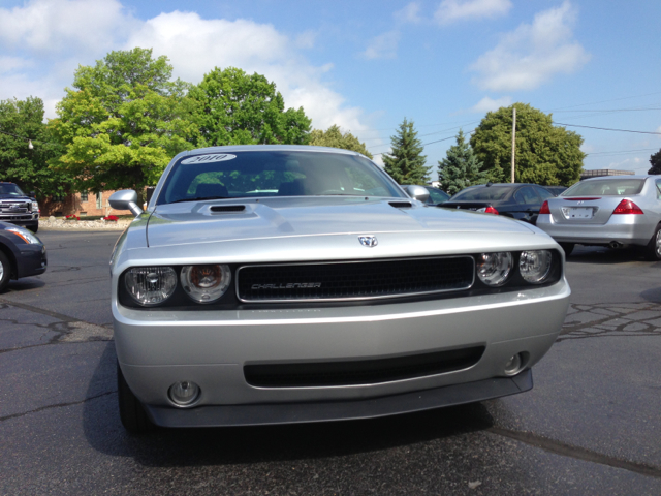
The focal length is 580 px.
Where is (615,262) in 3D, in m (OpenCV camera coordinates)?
(4.90, 0.26, 9.93)

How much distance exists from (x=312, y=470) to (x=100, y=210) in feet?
198

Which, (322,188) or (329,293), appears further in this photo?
(322,188)

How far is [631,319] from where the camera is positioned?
532 cm

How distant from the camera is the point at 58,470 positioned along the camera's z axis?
2.43 meters

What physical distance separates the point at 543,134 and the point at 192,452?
200 ft

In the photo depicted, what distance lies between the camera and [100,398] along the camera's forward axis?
10.9 ft

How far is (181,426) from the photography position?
221 centimetres

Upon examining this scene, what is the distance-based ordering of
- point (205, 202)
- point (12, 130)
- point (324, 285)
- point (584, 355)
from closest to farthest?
point (324, 285) < point (205, 202) < point (584, 355) < point (12, 130)

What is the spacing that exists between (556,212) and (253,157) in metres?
7.83

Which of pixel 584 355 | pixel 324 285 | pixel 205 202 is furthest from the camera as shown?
pixel 584 355

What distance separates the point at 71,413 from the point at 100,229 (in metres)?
25.0

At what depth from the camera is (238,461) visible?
8.12 ft

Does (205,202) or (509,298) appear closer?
(509,298)

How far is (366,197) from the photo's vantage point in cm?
353

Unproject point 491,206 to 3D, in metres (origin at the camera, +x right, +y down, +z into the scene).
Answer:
(3.02, -0.79, 10.84)

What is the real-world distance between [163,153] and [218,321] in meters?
37.1

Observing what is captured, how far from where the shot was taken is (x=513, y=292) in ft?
8.18

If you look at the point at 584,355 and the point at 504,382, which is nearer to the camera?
the point at 504,382

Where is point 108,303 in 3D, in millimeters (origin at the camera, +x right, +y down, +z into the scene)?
(-2479, 618, 6457)

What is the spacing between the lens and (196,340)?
209 cm

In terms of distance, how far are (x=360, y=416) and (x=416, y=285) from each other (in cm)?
57

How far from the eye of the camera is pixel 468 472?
2344 millimetres
